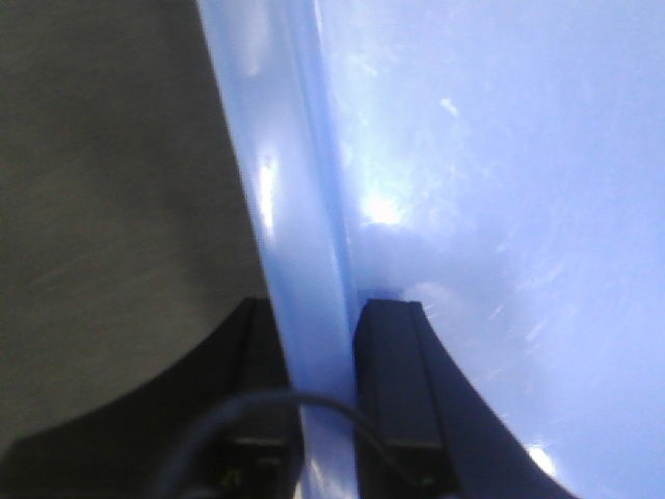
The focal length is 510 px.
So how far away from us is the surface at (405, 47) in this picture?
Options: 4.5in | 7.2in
4.5in
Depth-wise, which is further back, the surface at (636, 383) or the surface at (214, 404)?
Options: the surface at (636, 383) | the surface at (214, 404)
the surface at (636, 383)
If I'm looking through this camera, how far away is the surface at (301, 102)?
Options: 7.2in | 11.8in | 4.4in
4.4in
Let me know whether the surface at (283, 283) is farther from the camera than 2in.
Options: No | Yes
Yes
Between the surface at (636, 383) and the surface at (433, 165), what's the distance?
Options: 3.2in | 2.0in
3.2in
